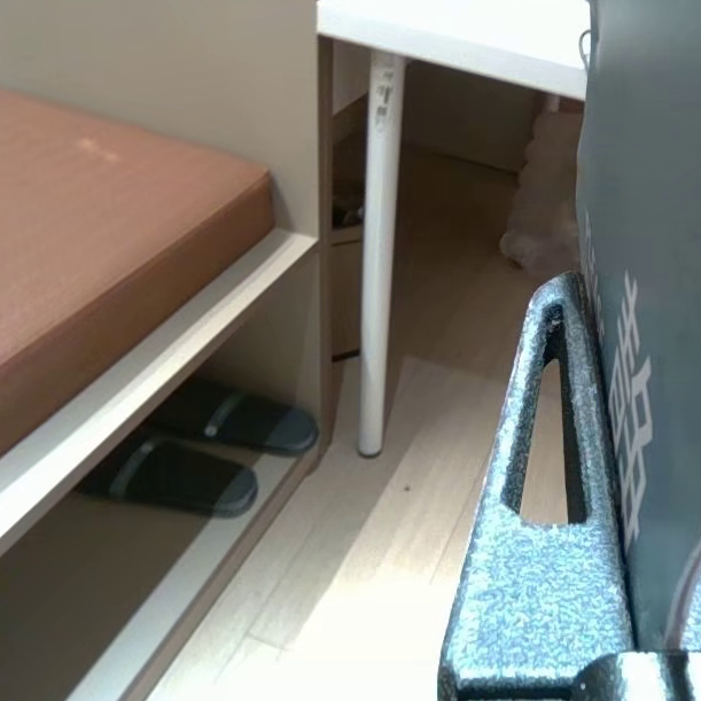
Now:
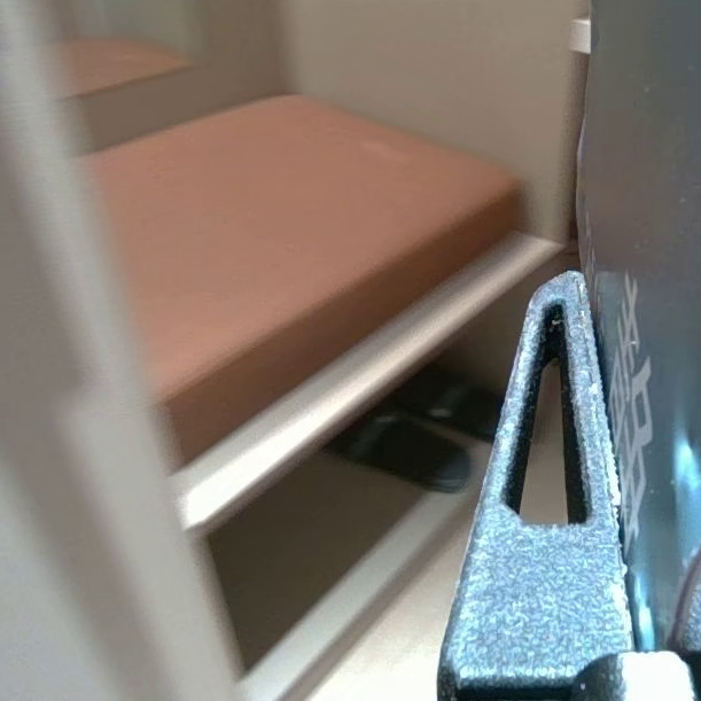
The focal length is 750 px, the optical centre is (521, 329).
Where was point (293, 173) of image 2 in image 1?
out of view
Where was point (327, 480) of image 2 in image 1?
[87, 525]
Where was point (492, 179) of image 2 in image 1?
[240, 174]
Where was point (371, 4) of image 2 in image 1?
out of view
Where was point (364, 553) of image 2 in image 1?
[140, 602]
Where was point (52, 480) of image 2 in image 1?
out of view
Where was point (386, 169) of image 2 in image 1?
[106, 170]
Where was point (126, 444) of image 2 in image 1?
out of view
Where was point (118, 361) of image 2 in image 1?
out of view
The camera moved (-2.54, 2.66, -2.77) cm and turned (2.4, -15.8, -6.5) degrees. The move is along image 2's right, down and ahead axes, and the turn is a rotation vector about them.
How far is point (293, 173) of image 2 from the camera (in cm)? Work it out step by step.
In image 1: out of view, so can't triangulate
Depth by eye: about 90.2 cm
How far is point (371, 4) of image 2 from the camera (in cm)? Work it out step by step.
In image 1: out of view, so can't triangulate
Depth by eye: about 99.7 cm
